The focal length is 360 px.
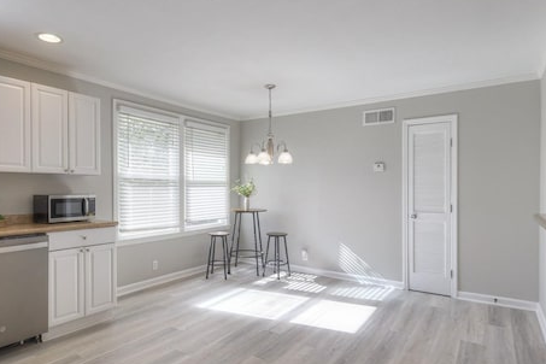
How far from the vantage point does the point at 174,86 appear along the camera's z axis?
14.3 ft

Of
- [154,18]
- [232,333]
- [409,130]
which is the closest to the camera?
[154,18]

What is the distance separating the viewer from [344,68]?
3.78m

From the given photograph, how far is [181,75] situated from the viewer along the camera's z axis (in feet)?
13.0

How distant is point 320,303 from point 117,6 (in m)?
3.50

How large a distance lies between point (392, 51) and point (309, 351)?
8.96ft

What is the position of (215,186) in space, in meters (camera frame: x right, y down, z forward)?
(-0.96, 0.07, 5.83)

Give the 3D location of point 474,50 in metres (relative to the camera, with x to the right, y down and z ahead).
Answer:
(1.82, -1.19, 3.35)

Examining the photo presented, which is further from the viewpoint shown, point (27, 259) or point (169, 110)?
point (169, 110)

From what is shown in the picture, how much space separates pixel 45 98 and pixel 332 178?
370cm

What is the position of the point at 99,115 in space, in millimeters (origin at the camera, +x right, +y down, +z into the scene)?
(-1924, -737, 3895)

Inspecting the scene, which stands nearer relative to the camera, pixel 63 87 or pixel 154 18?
pixel 154 18

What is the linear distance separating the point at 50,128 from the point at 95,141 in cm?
50

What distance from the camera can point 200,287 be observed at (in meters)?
4.64

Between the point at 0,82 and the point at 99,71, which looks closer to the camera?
the point at 0,82

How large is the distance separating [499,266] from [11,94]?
5295mm

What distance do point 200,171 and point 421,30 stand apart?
12.0 feet

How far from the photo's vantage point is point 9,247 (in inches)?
108

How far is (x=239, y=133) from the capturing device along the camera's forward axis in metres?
6.34

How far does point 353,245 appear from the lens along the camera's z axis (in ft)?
16.8

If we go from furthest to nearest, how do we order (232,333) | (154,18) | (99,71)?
(99,71), (232,333), (154,18)

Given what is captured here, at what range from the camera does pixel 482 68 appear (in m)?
3.85

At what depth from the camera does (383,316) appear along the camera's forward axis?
3.73 meters
